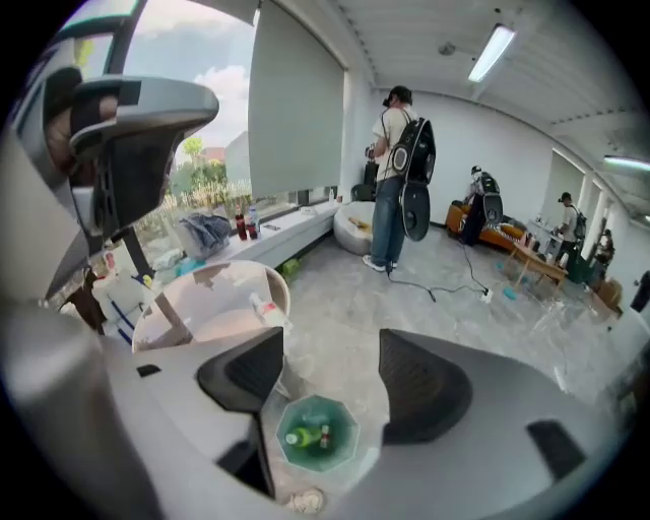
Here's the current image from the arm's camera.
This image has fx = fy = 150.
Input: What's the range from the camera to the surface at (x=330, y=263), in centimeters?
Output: The surface at (x=330, y=263) sits about 152.6 cm away.
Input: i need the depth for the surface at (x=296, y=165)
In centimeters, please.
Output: Estimated at 140.2 cm.
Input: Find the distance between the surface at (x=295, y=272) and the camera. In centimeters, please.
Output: The surface at (x=295, y=272) sits about 137.4 cm away.
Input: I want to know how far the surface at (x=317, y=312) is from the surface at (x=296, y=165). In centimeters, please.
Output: Roughly 139.4 cm.
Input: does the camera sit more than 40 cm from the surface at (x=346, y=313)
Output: yes
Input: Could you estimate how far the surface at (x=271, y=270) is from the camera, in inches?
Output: Its depth is about 24.8 in.
